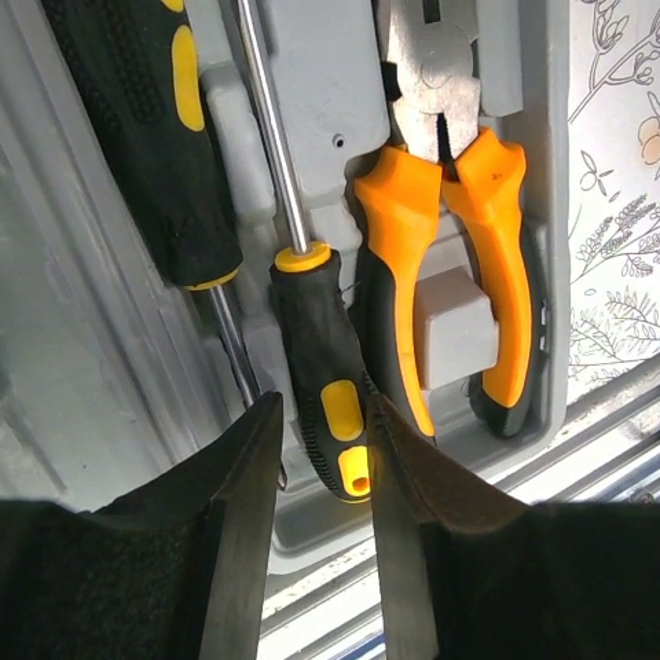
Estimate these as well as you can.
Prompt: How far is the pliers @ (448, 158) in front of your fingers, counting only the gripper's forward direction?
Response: 40 mm

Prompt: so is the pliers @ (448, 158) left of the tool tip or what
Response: no

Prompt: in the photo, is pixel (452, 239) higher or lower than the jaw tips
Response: higher

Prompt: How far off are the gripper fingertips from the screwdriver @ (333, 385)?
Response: 7 mm

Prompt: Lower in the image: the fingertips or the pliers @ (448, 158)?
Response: the fingertips

